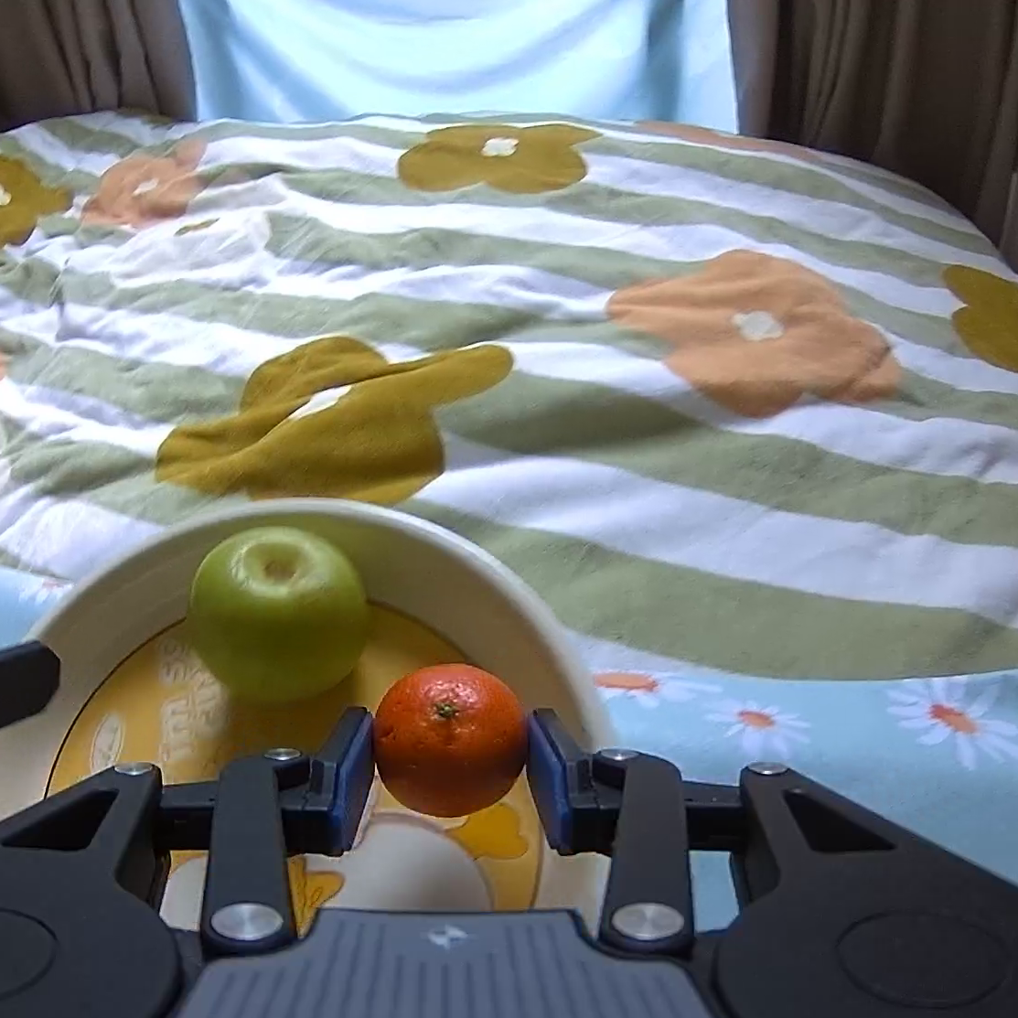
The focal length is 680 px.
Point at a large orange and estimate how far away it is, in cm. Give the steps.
Position in the image: (447, 724)
Edges: (450, 664), (450, 817)
Size in the image = 817 - 664 = 153 px
Physical size: about 3.1 cm
Distance from the camera = focal length * physical size / size in the image = 680 * 3.1 / 153 = 13.8 cm
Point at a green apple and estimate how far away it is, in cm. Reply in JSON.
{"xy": [280, 613], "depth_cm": 17.8}
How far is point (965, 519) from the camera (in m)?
0.418
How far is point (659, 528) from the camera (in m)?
0.462
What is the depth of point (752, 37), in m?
0.824
